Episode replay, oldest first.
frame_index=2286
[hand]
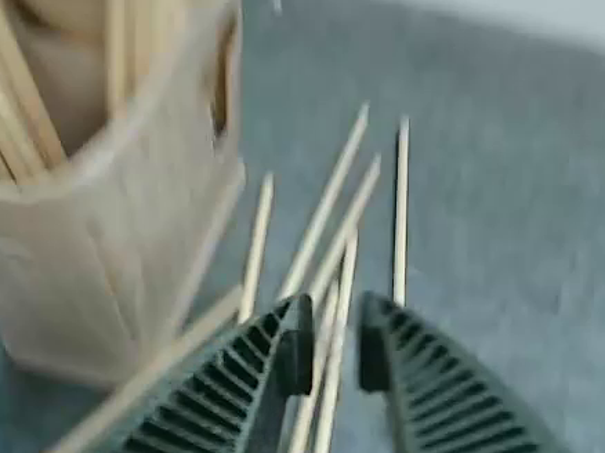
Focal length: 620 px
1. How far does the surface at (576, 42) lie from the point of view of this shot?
Relative to the camera, the surface at (576, 42) sits at a depth of 442 millimetres.
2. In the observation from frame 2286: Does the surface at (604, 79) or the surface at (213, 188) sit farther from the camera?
Ranking the surface at (604, 79) and the surface at (213, 188) by depth, the farther comes out as the surface at (604, 79).
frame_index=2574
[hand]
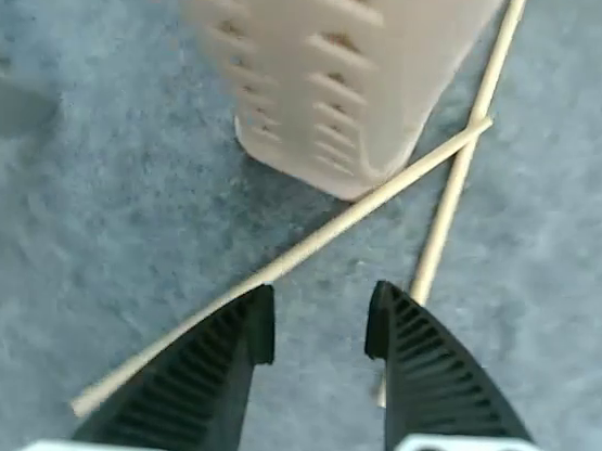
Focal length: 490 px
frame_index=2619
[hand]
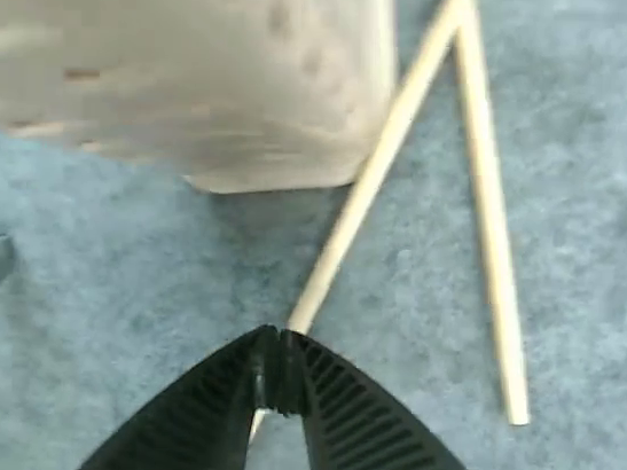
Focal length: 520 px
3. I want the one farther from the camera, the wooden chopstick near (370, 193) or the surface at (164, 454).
Comparing the surface at (164, 454) and the wooden chopstick near (370, 193), the more distant object is the wooden chopstick near (370, 193).
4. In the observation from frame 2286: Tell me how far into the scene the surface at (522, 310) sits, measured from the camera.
The range from the camera to the surface at (522, 310) is 318 millimetres.
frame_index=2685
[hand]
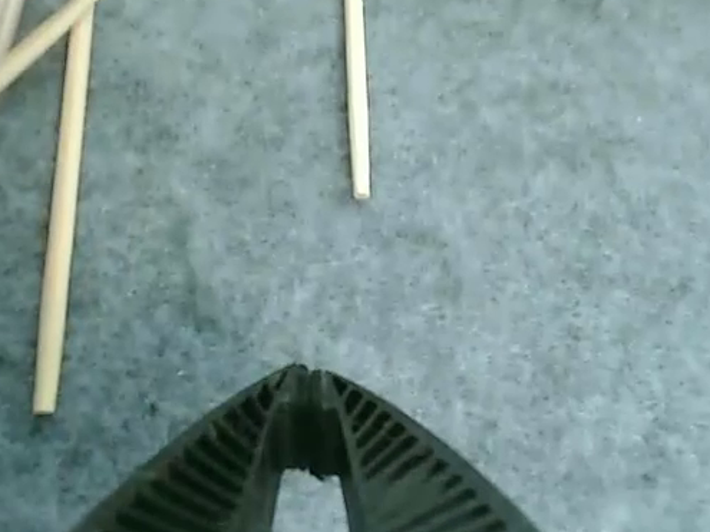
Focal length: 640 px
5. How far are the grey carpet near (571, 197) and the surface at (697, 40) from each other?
In the real scene, the grey carpet near (571, 197) and the surface at (697, 40) are separated by 87 millimetres, point to point.
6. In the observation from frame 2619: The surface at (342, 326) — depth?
The image puts the surface at (342, 326) at a depth of 165 millimetres.
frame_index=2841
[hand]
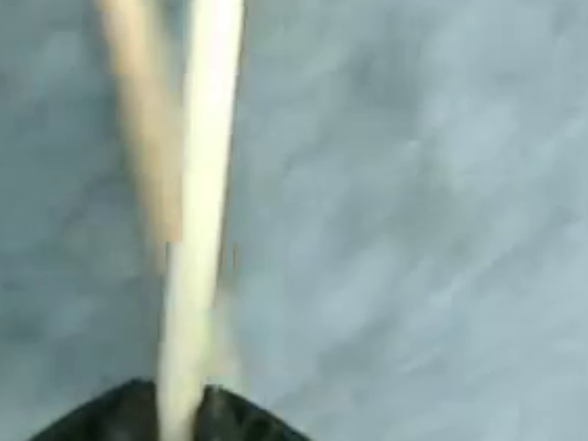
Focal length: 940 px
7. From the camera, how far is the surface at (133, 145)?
The camera sees the surface at (133, 145) at a depth of 138 millimetres.
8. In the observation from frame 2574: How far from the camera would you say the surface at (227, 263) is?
Seen from the camera, the surface at (227, 263) lies at a depth of 210 millimetres.
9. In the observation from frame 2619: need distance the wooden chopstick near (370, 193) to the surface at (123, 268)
distance from the wooden chopstick near (370, 193) to the surface at (123, 268) is roughly 101 millimetres
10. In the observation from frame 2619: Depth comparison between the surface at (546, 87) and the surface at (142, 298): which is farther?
Of the surface at (546, 87) and the surface at (142, 298), the one farther from the camera is the surface at (142, 298).
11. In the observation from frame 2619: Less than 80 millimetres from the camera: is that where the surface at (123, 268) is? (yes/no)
no
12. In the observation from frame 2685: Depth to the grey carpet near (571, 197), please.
The z-distance from the camera to the grey carpet near (571, 197) is 208 millimetres.
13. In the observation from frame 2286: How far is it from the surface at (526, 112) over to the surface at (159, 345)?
The distance from the surface at (526, 112) to the surface at (159, 345) is 269 millimetres.
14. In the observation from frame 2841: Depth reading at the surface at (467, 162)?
The distance from the camera to the surface at (467, 162) is 138 millimetres.
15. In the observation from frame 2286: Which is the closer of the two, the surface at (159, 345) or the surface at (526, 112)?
Of the surface at (159, 345) and the surface at (526, 112), nearest the camera position is the surface at (159, 345).
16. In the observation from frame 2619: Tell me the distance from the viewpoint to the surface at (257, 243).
The image puts the surface at (257, 243) at a depth of 178 millimetres.
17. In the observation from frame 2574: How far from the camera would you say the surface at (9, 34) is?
Relative to the camera, the surface at (9, 34) sits at a depth of 251 millimetres.
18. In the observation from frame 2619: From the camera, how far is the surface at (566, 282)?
The surface at (566, 282) lies at roughly 142 millimetres from the camera.
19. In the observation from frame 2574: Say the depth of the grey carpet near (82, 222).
The grey carpet near (82, 222) has a depth from the camera of 222 millimetres.
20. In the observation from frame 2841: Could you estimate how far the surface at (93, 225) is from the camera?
The distance from the camera to the surface at (93, 225) comes out to 139 millimetres.
